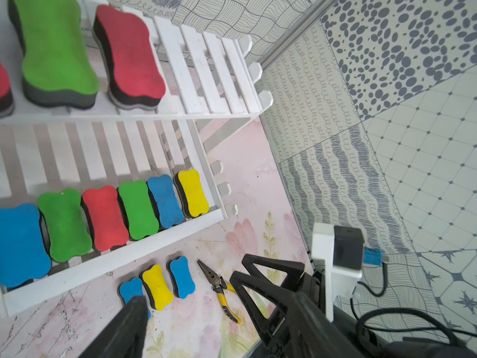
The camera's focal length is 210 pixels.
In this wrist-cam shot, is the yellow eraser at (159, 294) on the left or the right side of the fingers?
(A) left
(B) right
A
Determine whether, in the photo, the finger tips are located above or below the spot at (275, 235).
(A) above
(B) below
B
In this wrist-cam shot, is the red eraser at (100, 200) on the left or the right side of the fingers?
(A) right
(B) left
B
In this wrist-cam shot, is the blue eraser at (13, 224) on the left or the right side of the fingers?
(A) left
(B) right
A
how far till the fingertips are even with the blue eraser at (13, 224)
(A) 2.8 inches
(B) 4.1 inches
B
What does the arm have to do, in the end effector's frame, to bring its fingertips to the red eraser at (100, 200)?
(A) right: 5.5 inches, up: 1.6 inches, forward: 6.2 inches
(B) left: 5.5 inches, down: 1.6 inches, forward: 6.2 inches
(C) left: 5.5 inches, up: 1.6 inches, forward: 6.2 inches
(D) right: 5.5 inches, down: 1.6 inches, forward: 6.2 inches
B
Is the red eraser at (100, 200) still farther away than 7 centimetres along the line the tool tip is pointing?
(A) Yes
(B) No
A
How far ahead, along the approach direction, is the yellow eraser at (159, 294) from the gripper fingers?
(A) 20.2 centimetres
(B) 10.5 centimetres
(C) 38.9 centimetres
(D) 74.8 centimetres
A
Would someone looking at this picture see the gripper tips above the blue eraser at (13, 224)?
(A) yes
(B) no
B
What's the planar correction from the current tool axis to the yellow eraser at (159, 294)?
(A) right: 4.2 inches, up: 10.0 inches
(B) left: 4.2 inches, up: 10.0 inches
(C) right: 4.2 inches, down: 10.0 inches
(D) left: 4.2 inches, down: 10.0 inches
D
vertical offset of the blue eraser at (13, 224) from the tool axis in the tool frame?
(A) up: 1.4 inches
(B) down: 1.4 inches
B
